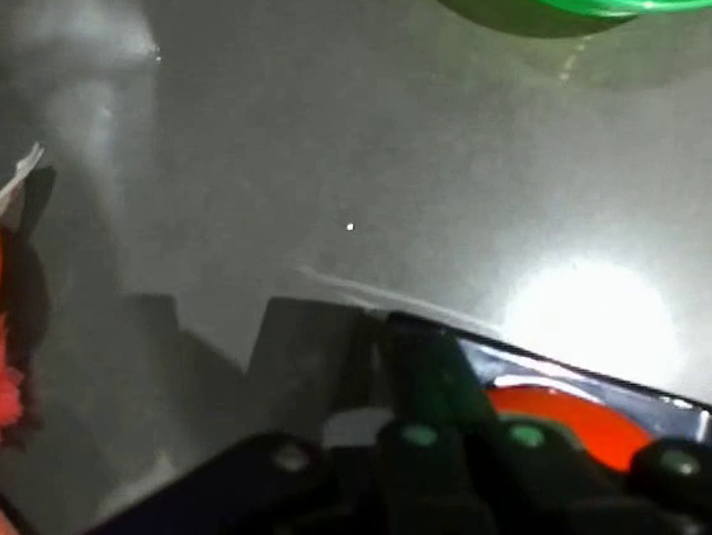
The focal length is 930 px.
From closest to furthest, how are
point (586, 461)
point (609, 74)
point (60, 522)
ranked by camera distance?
point (586, 461) → point (60, 522) → point (609, 74)

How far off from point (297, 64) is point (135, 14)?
0.06 m

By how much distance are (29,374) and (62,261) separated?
4.0 centimetres

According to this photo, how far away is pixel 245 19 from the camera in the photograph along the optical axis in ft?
1.03

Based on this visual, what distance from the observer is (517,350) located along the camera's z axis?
31.3cm

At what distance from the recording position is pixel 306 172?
0.31 m

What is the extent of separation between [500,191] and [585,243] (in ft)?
0.11

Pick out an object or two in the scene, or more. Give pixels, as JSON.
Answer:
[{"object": "button", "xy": [586, 426]}]

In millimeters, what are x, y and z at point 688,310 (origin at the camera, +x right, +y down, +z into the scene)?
(109, 15, 323)

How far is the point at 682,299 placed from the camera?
323mm

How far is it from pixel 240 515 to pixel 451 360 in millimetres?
60

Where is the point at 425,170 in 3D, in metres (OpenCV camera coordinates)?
(0.023, -0.032, 0.317)

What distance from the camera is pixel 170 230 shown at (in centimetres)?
30.9

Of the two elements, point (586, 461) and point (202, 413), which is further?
point (202, 413)

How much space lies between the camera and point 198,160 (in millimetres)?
310

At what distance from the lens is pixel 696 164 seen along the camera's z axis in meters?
0.33

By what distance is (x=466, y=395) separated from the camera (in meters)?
0.14
